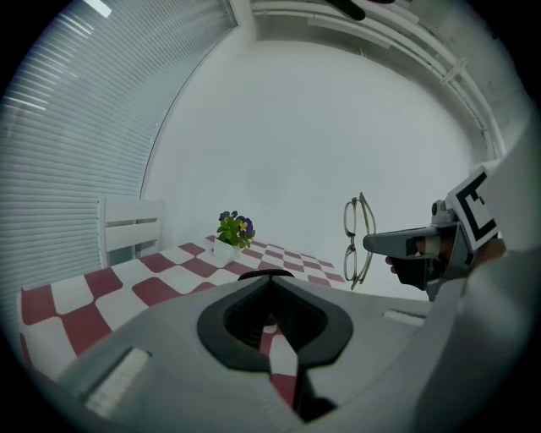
The camera is separated from the spot at (372, 157) by 60.1 cm.
The distance of the spot at (226, 165) from the spot at (165, 160) is about 35.5 cm.
The z-distance from the camera to the spot at (248, 178) is 69.1 cm.
Of the two, the spot at (227, 222) and the spot at (226, 165), the farther is the spot at (226, 165).
From where the picture was taken, the spot at (291, 237) is about 67.8 cm away.
Of the spot at (165, 160) and the spot at (195, 222), the shallower in depth is the spot at (165, 160).
The straight-line distance between the spot at (291, 237) and the spot at (248, 178) is 40.5 cm.
From the spot at (227, 222) to the spot at (372, 157) it is 84.9 cm.
